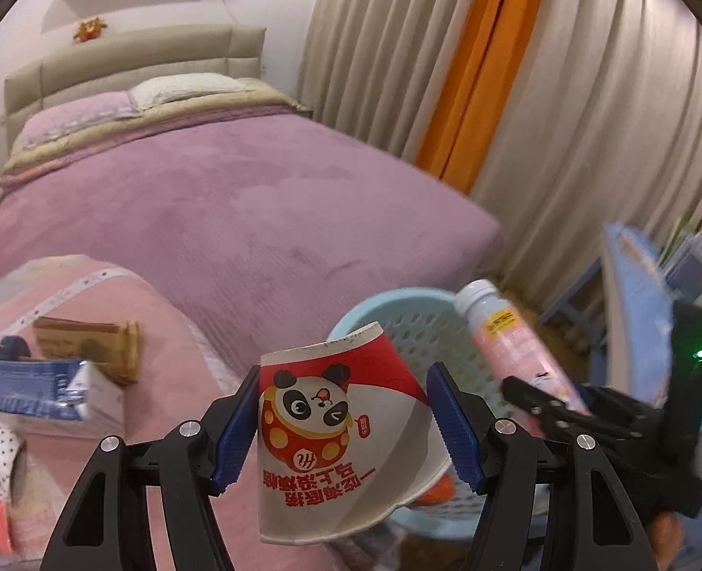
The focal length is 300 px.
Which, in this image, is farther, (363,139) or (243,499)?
(363,139)

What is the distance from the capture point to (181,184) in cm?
72.2

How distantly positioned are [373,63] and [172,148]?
1446mm

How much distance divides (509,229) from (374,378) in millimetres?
1683

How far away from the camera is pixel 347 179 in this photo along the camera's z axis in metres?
0.942

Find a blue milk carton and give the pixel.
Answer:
(46, 395)

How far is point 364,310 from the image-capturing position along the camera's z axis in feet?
0.954

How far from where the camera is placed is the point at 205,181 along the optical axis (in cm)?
75.5

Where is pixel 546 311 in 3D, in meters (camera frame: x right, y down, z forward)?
(1.166, 0.144, 1.477)

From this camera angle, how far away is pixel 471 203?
1089mm

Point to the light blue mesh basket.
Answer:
(411, 318)

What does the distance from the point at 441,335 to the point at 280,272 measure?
0.323 meters

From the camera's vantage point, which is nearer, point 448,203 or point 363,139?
point 448,203

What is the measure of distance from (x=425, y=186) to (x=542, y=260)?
897mm

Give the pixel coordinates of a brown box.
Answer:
(90,342)

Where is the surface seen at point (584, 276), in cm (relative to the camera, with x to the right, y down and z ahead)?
(124.1, -6.1, 120.8)

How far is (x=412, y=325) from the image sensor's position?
0.355 metres

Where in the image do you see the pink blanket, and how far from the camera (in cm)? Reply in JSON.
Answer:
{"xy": [167, 342], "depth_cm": 19.1}

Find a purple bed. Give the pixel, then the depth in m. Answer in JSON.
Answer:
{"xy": [234, 202], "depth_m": 0.697}

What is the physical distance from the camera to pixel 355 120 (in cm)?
189.3

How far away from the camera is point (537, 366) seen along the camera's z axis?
0.562 ft

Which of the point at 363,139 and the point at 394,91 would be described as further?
the point at 363,139
